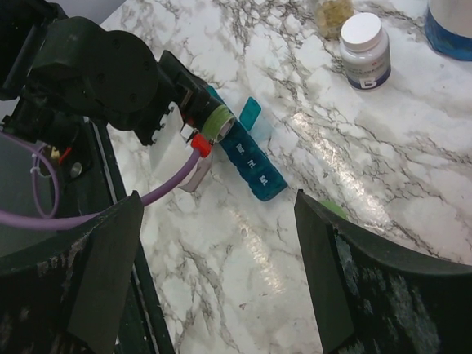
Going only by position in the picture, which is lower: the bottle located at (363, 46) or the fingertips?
the fingertips
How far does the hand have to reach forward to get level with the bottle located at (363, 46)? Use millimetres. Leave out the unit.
215
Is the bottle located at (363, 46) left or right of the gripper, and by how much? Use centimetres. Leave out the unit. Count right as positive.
+14.2
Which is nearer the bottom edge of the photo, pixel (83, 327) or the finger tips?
pixel (83, 327)
